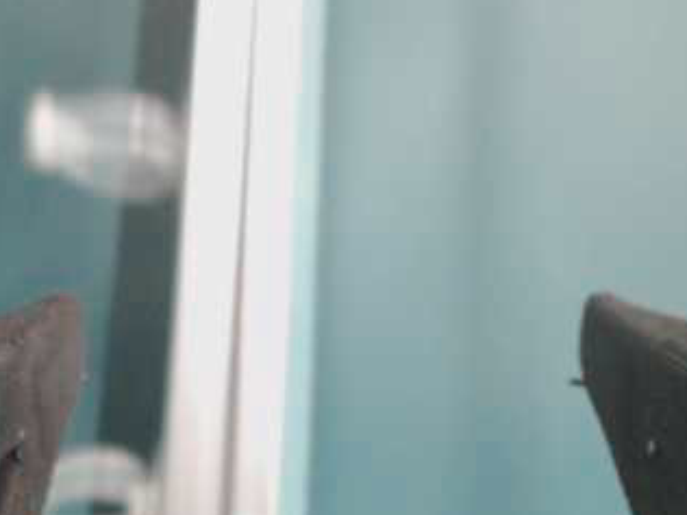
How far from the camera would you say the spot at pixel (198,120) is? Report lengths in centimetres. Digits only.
42.5
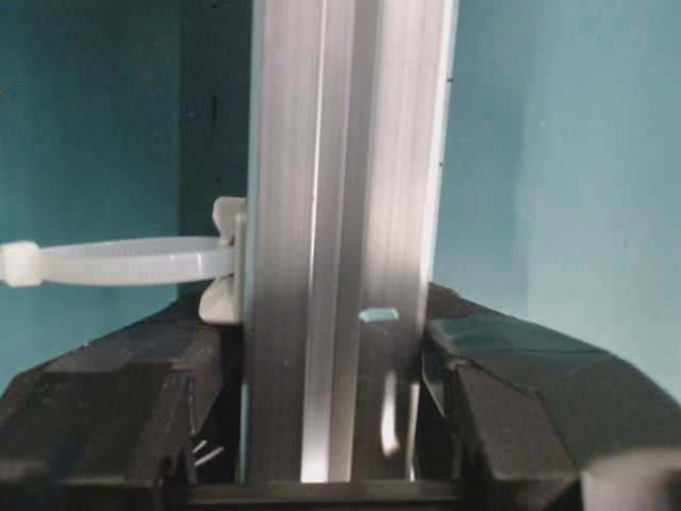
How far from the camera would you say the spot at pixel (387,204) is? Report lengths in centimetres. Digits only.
10.3
